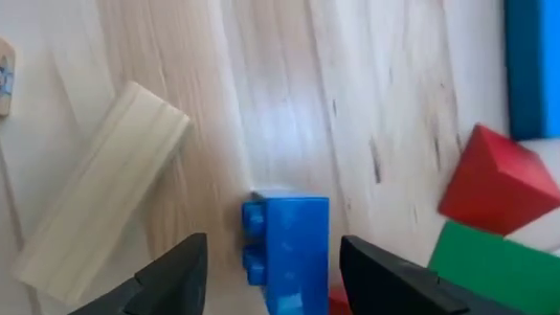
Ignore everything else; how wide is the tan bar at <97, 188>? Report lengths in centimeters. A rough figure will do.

About 2 centimeters

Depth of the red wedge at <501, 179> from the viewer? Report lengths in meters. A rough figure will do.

About 0.12 meters

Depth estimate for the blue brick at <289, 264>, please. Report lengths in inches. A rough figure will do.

About 4 inches

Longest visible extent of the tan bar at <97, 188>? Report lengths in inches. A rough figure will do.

About 3 inches

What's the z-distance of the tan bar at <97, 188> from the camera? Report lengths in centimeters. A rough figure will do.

About 11 centimeters

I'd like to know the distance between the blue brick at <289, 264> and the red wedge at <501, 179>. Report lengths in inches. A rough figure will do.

About 3 inches

